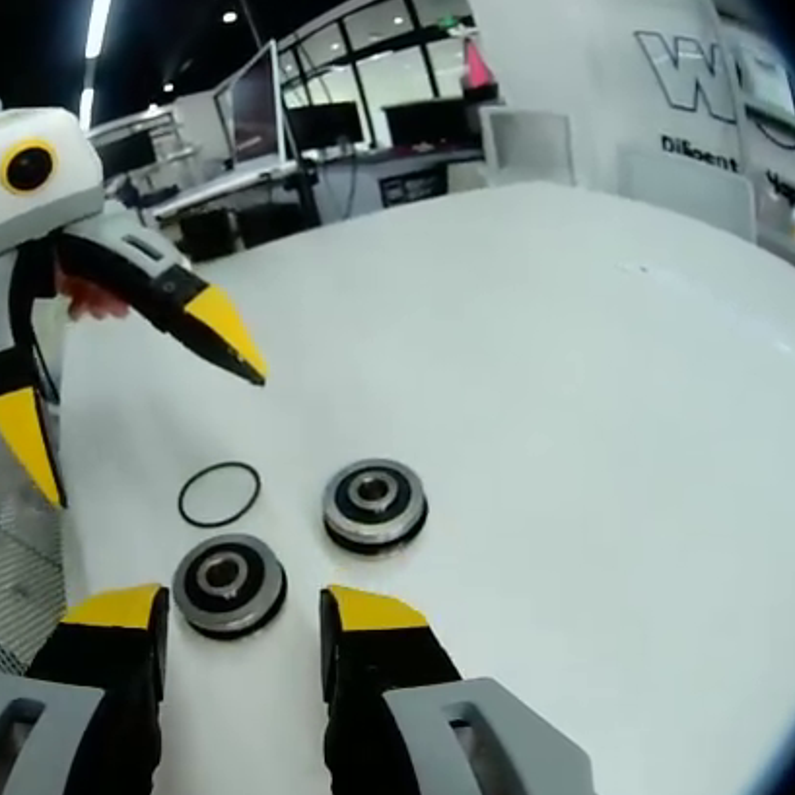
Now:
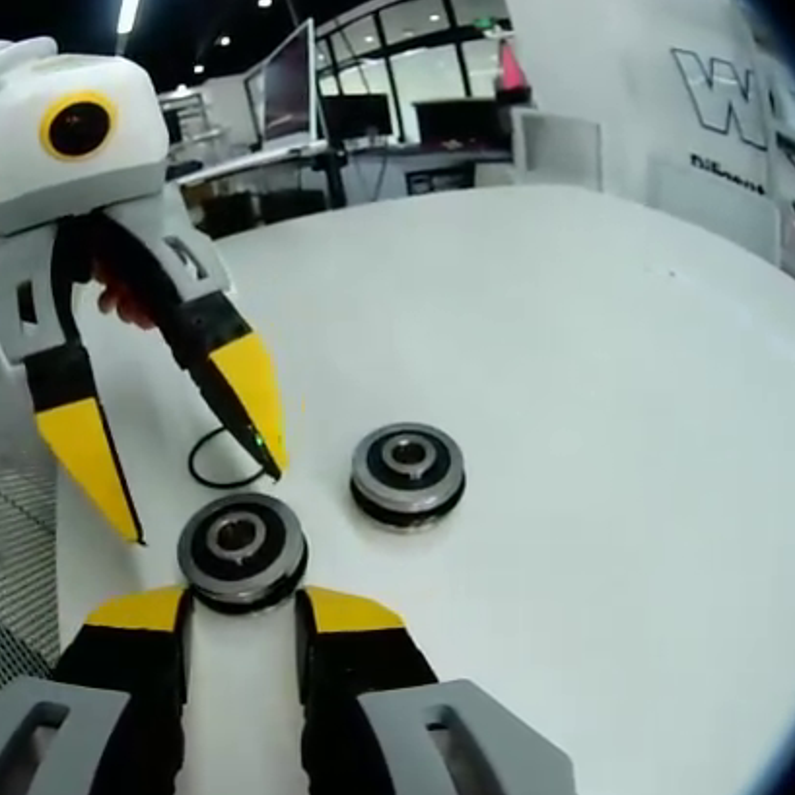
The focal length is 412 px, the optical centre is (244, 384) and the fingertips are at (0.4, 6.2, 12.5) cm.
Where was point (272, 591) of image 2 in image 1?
[258, 619]
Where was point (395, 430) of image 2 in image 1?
[361, 467]
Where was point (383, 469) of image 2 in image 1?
[350, 506]
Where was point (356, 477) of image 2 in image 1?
[327, 515]
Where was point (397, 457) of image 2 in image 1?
[363, 494]
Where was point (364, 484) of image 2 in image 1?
[334, 522]
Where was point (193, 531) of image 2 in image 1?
[185, 570]
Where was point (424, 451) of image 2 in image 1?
[387, 487]
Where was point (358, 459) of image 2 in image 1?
[328, 498]
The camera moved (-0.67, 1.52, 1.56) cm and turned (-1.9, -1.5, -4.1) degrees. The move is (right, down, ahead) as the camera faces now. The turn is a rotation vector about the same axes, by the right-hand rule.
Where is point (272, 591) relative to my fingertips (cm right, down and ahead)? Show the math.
Match in image 1: (258, 619)
Lens distortion: too large to triangulate
Depth ~ 11.3 cm
Right of the camera ~ 0.8 cm
Down from the camera ~ 6.2 cm
From the fingertips = (right, down, depth) - fingertips = (0.8, 6.2, 11.3) - (0.4, 6.2, 12.5) = (0.4, 0.0, -1.2) cm
Would closing now pinch that exact spot? yes
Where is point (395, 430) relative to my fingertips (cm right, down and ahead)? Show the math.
Match in image 1: (361, 467)
Lens distortion: small
Corrected for the turn = (361, 467) rotated by (1.9, 1.5, 4.1) degrees = (366, 462)
Disparity in y = 462 - 430 = 32 px
Pixels from centre = 462 - 384 = 78 px
Depth = (focal length * move down - pixels from centre * move ahead) / disparity = (412 * 1.52 - 78 * 1.56) / 32 = (626.24 - 121.68) / 32 = 504.56 / 32 = 15.8 cm
Right of the camera ~ 6.1 cm
Down from the camera ~ 1.9 cm
From the fingertips = (right, down, depth) - fingertips = (6.1, 1.9, 15.8) - (0.4, 6.2, 12.5) = (5.7, -4.3, 3.3) cm
Would closing now pinch that exact spot? no
